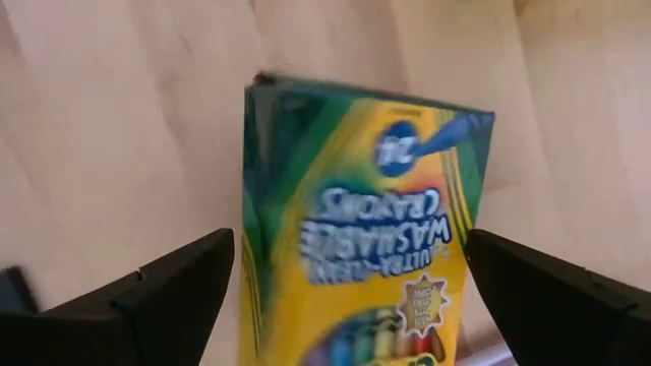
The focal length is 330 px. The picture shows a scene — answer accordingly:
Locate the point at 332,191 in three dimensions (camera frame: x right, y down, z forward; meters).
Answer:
(0.003, 0.002, 0.089)

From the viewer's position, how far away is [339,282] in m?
0.094

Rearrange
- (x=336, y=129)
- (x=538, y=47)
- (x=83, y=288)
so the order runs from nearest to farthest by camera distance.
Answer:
1. (x=336, y=129)
2. (x=538, y=47)
3. (x=83, y=288)

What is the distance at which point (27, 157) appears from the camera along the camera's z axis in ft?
0.455

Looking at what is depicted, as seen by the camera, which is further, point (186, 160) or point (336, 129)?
point (186, 160)

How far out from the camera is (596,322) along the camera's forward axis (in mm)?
62

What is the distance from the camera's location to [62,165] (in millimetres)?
138

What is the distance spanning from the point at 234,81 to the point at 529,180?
0.400 ft

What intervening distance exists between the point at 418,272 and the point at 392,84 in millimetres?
70

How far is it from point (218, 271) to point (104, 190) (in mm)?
82

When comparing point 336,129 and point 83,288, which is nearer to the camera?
point 336,129

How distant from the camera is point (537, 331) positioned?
77 millimetres

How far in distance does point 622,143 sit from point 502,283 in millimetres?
85

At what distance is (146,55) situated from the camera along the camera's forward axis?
0.128 metres

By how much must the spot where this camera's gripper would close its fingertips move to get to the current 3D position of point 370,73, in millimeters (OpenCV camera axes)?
(8, -61, 15)

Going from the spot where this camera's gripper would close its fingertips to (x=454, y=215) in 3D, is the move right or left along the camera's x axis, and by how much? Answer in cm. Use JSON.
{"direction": "right", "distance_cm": 3.0}

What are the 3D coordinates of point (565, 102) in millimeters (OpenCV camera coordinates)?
(91, -31, 122)

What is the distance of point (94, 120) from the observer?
0.134m

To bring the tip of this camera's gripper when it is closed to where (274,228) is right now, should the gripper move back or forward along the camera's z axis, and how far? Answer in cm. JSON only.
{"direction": "back", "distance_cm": 1.9}

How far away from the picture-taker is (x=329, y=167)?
0.088 meters

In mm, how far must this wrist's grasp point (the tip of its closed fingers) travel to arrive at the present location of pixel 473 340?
79

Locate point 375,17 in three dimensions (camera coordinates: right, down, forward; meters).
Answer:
(0.020, -0.062, 0.121)

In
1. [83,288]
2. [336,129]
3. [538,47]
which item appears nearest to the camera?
[336,129]

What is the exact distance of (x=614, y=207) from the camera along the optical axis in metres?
0.128

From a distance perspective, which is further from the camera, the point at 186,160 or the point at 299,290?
the point at 186,160

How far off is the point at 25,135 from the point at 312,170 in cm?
13.3

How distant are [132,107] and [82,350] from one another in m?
0.110
